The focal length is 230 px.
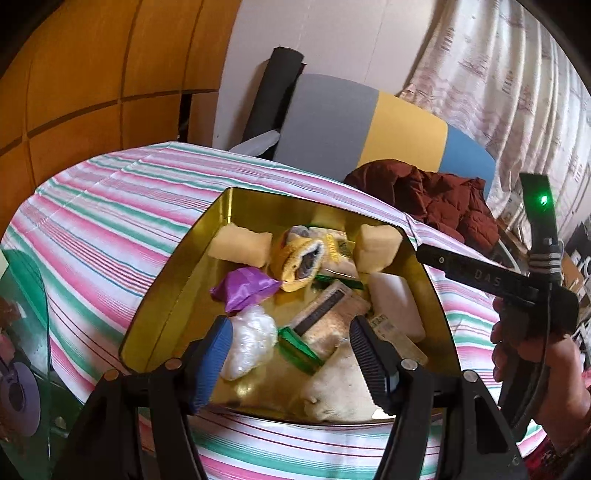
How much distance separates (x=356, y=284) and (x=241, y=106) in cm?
134.2

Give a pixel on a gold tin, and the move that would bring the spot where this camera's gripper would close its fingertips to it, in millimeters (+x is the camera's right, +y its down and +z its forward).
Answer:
[176, 258], offset (-107, -34, 65)

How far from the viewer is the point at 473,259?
0.127 meters

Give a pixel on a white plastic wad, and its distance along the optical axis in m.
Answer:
[250,339], 0.157 m

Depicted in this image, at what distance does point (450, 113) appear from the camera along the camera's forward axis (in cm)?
82.9

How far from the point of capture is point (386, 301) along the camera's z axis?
0.243 metres

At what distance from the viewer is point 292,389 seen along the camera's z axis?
17.1cm

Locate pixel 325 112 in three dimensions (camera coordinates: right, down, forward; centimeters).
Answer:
(15.6, -65.2, 86.2)

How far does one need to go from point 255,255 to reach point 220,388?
0.131 metres

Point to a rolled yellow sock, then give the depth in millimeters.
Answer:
(300, 263), 239 millimeters

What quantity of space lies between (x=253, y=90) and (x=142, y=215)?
118.9cm

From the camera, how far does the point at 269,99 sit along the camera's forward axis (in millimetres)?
929

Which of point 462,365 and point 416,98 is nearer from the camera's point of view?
point 462,365

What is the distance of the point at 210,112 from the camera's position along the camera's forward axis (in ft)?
3.584

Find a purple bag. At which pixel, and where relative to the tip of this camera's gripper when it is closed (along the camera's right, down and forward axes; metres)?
(243,288), offset (-0.041, -0.008, 0.064)

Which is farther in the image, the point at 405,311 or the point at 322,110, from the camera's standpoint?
the point at 322,110

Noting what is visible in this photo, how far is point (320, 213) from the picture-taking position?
1.092 ft

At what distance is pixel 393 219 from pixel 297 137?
27.19 inches

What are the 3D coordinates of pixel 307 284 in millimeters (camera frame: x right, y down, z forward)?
(21, 32, 268)

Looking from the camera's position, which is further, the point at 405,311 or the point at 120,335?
the point at 405,311

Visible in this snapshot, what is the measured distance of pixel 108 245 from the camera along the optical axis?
23.7 centimetres

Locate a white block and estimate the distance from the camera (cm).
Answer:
(398, 307), 23.8 cm
